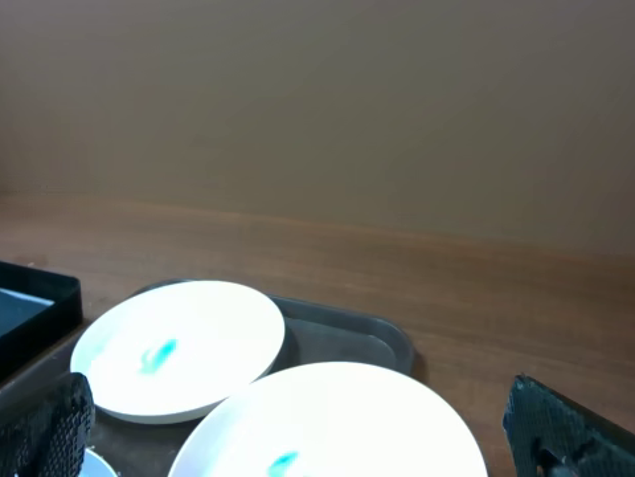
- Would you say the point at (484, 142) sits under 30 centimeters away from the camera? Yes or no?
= no
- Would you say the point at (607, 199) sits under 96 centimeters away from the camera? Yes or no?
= yes
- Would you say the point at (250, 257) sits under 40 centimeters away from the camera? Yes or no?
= no
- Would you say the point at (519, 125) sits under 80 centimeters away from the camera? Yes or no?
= yes
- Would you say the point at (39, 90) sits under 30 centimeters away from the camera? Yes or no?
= no
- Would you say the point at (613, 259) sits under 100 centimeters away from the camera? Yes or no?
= yes
